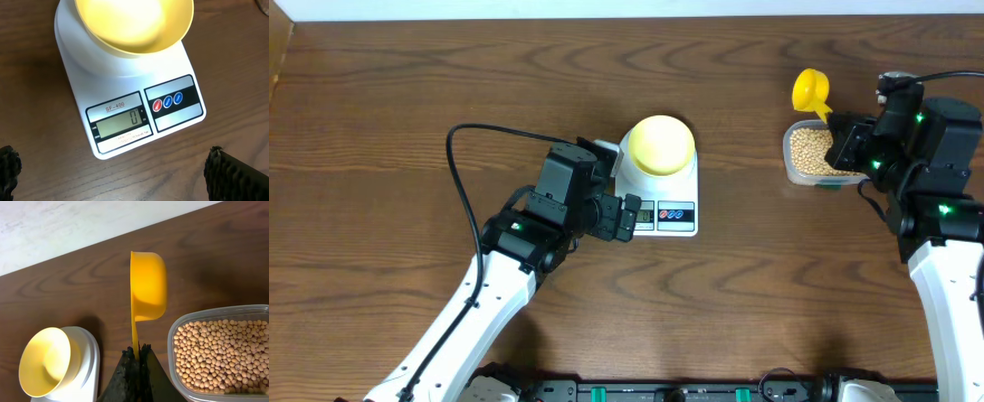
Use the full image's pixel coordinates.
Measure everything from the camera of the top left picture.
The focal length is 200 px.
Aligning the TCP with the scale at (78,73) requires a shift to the left.
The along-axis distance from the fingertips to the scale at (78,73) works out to 5.6 in.
